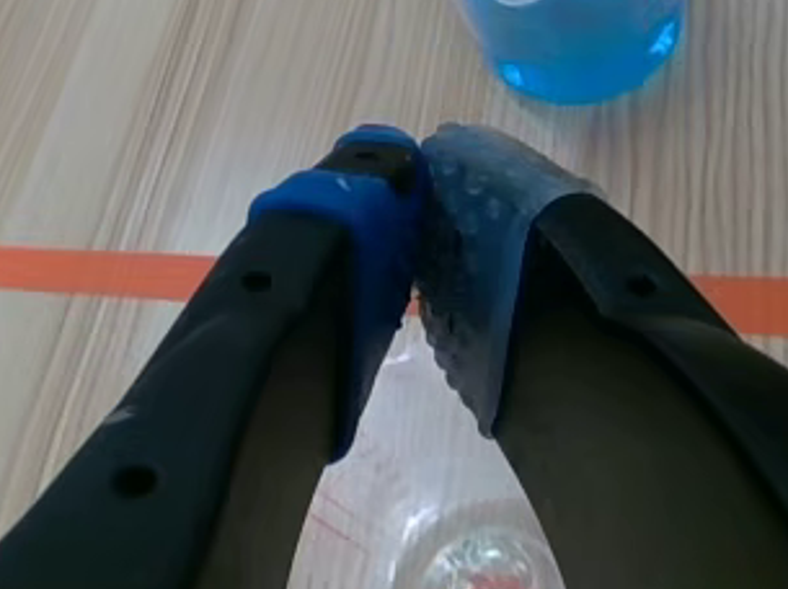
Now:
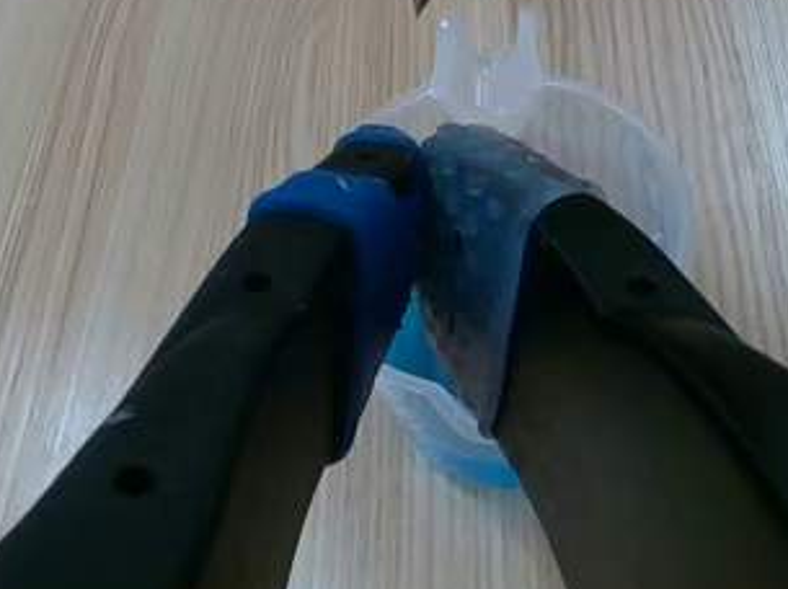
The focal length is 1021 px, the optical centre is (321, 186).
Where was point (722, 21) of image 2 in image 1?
out of view
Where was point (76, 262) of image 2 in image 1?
out of view
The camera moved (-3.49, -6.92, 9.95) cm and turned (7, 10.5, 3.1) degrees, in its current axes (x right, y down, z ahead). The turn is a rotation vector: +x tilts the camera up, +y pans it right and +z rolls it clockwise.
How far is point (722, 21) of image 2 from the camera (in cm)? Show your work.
In image 1: out of view, so can't triangulate
Depth by eye ≈ 37.6 cm
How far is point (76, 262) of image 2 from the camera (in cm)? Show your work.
In image 1: out of view, so can't triangulate
Depth by eye ≈ 38.2 cm
